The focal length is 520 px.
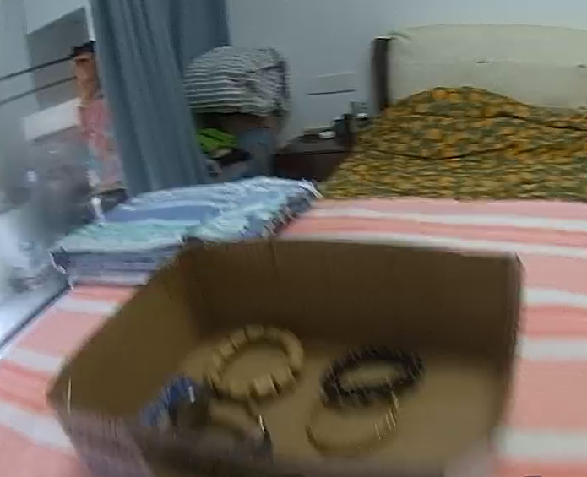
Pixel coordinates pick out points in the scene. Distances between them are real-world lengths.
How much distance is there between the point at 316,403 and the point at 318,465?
0.15m

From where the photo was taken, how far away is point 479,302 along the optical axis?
0.36m

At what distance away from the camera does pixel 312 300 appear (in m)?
0.43

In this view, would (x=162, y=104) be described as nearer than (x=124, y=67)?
No

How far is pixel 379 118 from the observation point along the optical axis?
2231mm

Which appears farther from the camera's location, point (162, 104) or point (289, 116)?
point (289, 116)

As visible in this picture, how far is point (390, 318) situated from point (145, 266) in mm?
357

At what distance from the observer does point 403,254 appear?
0.38 meters

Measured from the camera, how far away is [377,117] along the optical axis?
2.27m

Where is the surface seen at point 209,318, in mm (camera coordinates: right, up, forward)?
(-82, -74, 490)

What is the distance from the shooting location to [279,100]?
102.13 inches

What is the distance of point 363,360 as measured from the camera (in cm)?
40.3

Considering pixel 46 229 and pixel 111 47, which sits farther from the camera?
pixel 46 229

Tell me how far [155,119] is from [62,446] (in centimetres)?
169.0

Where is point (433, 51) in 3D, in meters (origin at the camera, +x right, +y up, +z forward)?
(0.577, 0.862, 2.171)

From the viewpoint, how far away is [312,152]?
98.04 inches

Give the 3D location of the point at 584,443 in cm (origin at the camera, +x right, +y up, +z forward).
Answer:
(18.5, -12.9, 27.6)

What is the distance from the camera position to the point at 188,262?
46.7 cm

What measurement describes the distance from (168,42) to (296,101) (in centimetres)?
92.6

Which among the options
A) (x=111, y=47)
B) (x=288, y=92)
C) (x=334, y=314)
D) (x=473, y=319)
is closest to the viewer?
(x=473, y=319)

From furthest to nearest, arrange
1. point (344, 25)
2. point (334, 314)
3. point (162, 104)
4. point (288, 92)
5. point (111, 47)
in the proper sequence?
point (288, 92) > point (344, 25) > point (162, 104) > point (111, 47) > point (334, 314)

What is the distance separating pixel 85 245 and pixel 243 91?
5.990ft

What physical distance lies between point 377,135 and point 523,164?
640mm
